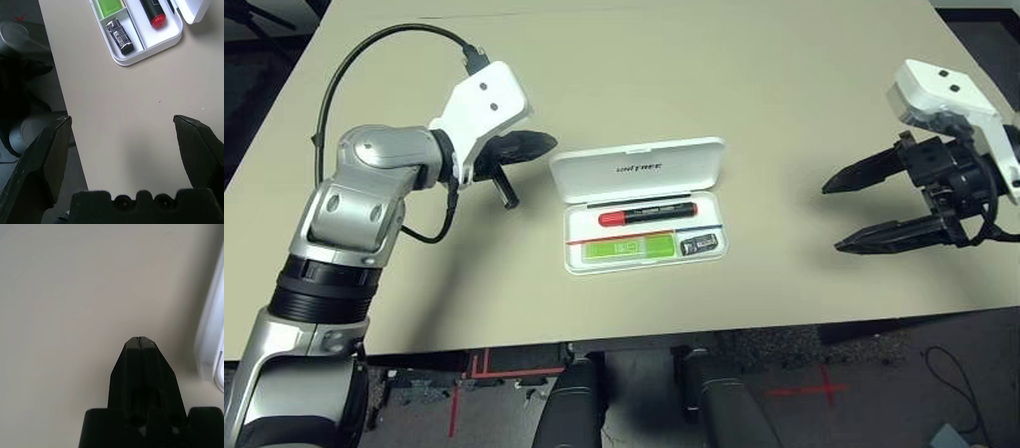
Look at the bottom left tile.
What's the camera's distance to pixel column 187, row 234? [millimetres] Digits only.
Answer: 216
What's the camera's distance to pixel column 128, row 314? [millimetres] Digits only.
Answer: 203
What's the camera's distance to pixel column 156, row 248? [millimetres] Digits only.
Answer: 222
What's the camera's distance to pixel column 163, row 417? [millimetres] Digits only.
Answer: 59
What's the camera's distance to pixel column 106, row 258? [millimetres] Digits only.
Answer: 243
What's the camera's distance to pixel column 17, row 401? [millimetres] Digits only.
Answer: 212
